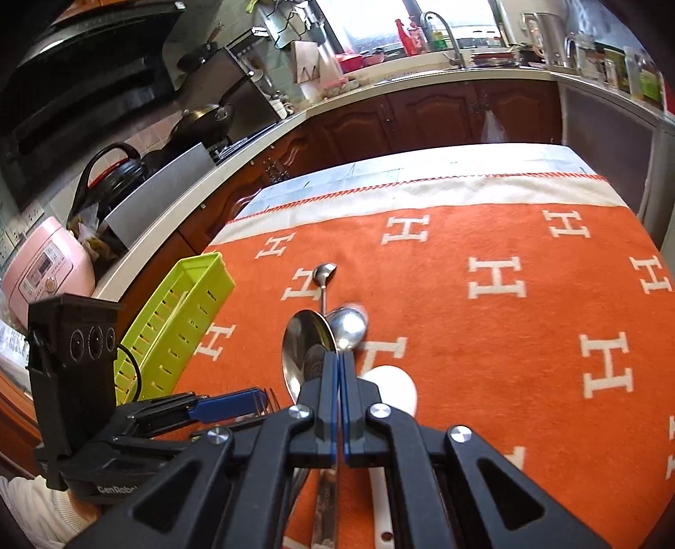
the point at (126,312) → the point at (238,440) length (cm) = 47.3
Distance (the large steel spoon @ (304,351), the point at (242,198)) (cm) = 64.8
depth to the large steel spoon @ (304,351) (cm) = 13.7
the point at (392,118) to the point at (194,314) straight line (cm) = 102.7
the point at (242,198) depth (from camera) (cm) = 67.9
